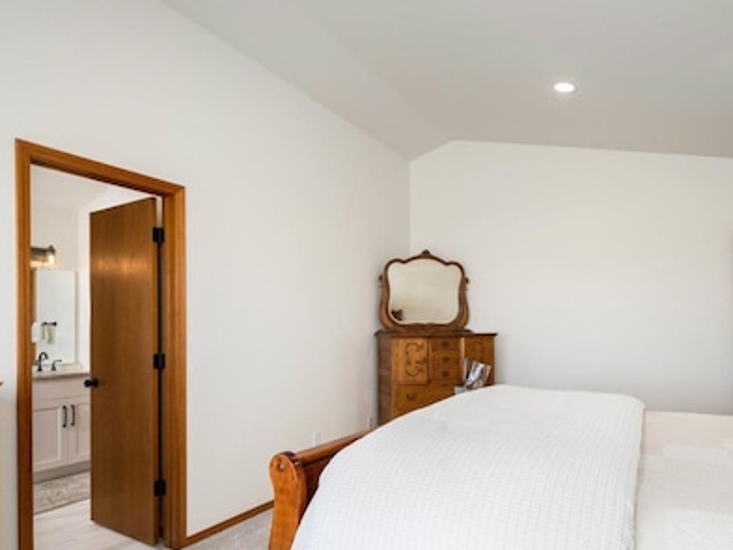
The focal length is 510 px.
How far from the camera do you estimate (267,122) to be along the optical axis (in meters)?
3.42

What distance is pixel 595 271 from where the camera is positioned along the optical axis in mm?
4233

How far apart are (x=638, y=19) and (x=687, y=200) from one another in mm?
2190

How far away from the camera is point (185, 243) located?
284 cm

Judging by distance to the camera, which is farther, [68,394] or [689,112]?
[68,394]

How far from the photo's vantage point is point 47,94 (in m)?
2.32

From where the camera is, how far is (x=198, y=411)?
9.29ft

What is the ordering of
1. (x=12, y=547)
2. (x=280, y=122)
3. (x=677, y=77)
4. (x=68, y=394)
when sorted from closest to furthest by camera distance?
(x=12, y=547) → (x=677, y=77) → (x=280, y=122) → (x=68, y=394)

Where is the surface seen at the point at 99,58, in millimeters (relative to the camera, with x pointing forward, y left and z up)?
(2539, 1222, 984)

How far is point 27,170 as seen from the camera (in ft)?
7.25

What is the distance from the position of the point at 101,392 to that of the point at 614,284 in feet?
12.7

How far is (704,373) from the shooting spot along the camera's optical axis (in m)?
3.85

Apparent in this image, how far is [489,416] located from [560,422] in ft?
0.79

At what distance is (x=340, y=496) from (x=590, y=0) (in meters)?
2.30

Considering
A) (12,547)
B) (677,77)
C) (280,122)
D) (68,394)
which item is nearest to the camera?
(12,547)

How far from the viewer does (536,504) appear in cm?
109

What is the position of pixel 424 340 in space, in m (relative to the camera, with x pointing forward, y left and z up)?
(4.02, -0.47, -0.53)

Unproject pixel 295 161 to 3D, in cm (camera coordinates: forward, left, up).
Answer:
(364, 47, 77)

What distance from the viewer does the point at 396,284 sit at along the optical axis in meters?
4.53

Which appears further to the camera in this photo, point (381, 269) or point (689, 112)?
point (381, 269)

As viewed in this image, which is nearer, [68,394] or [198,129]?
[198,129]

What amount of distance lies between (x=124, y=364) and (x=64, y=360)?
2172 millimetres

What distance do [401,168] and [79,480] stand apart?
3814 mm
